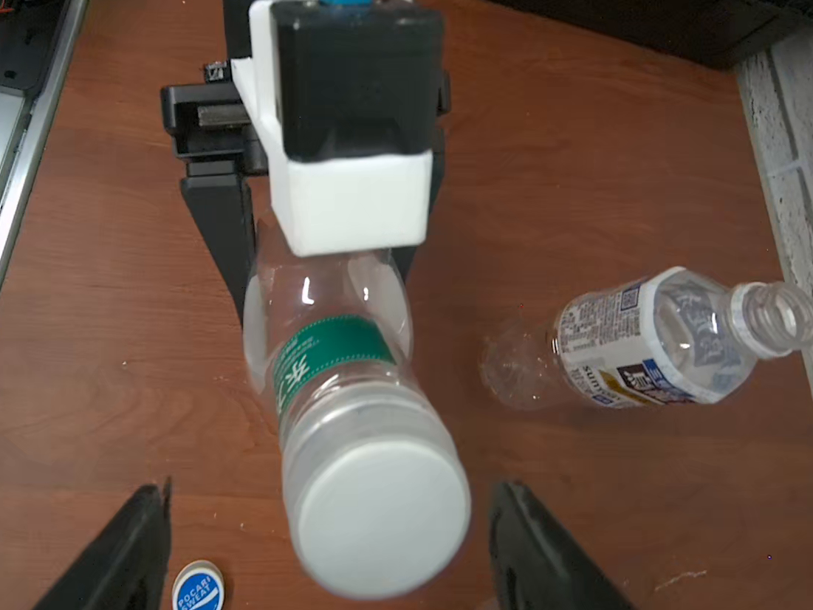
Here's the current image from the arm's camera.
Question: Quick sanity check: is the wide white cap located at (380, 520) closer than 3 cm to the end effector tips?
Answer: yes

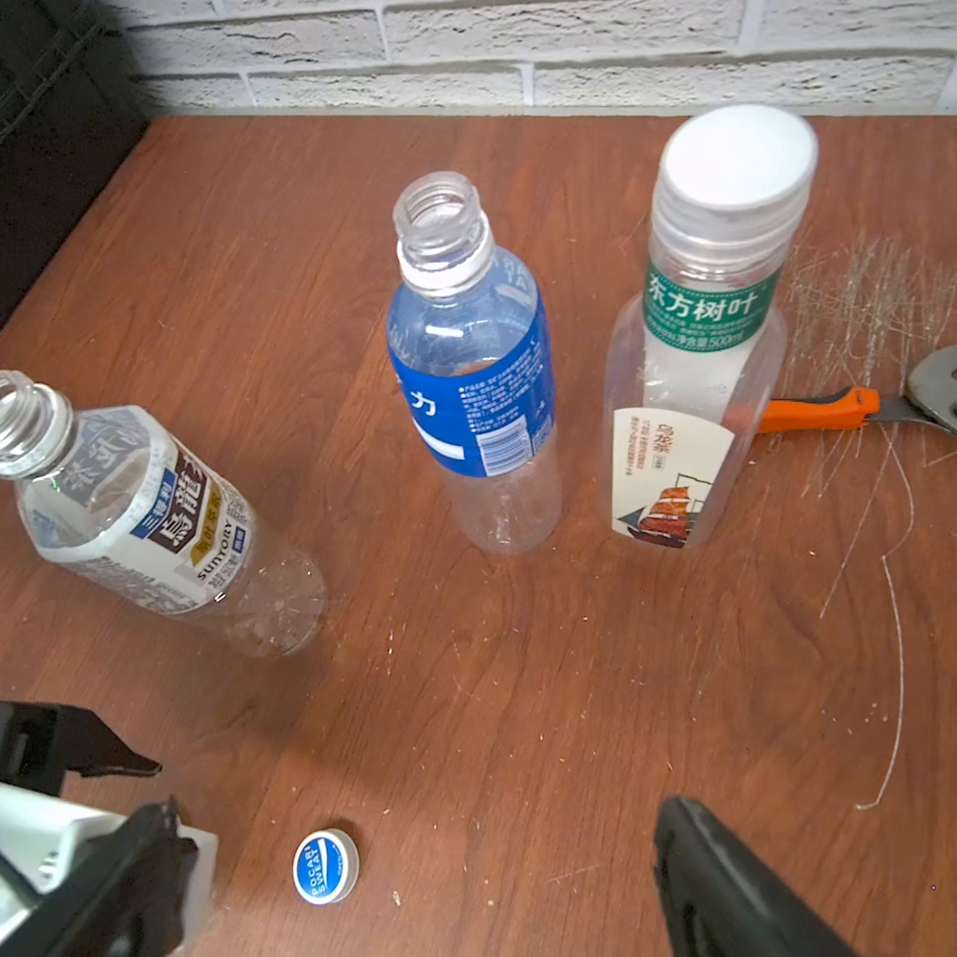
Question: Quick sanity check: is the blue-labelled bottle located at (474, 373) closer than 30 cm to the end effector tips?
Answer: yes

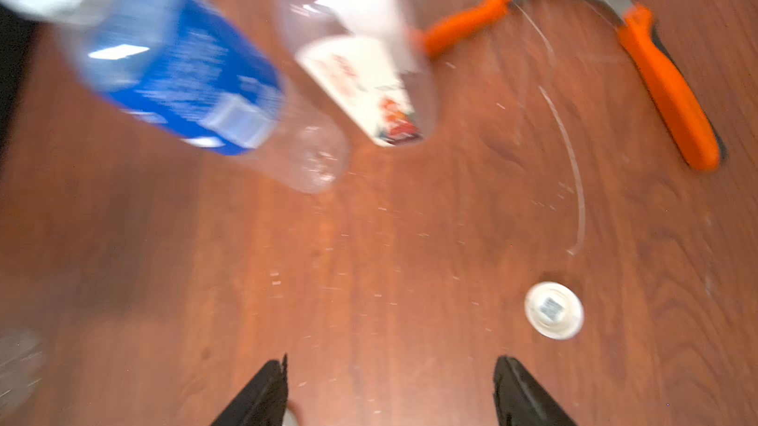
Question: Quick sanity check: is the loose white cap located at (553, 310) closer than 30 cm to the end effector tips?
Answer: yes

